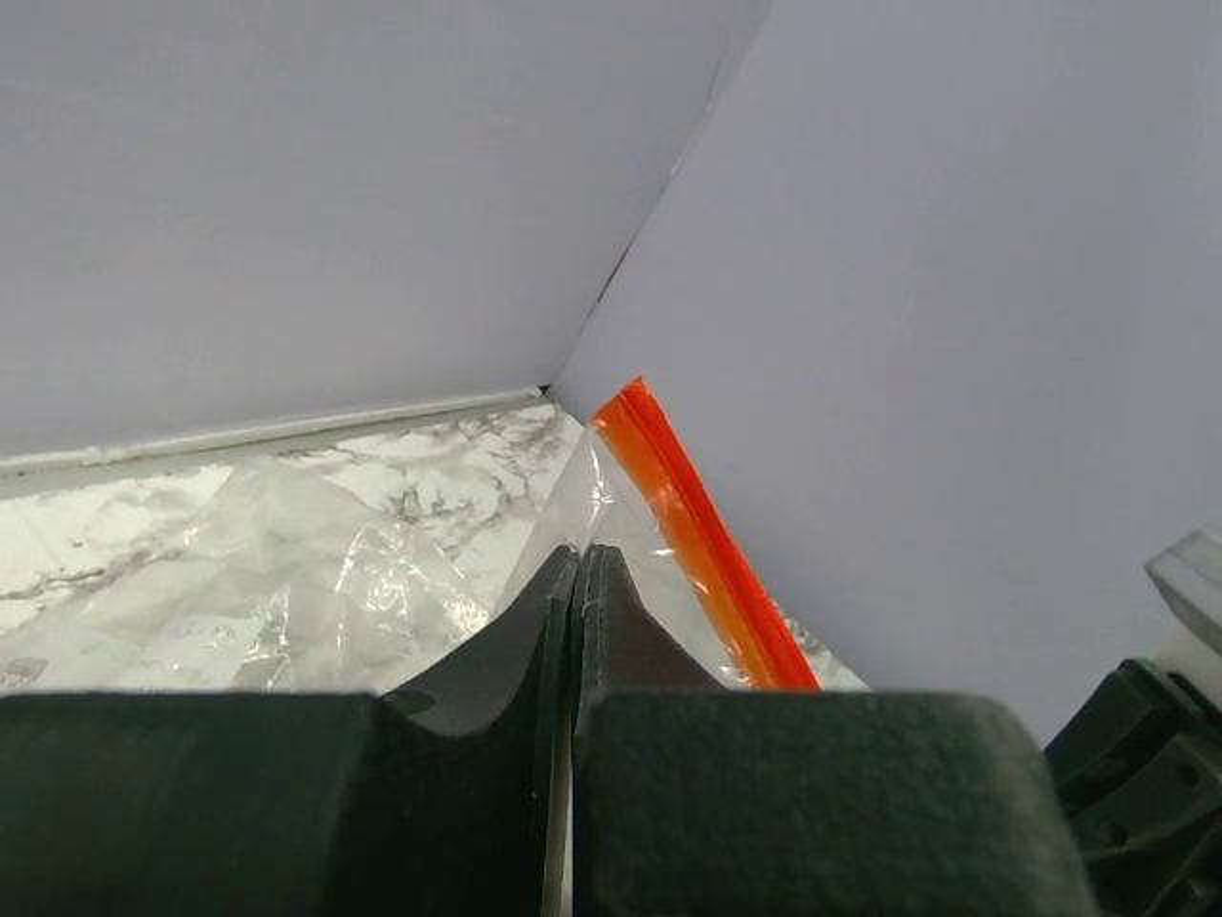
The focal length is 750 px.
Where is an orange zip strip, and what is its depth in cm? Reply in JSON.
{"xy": [634, 425], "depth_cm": 15.3}
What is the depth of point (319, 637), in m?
0.49
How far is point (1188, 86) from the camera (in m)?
0.62
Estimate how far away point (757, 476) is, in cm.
88.1
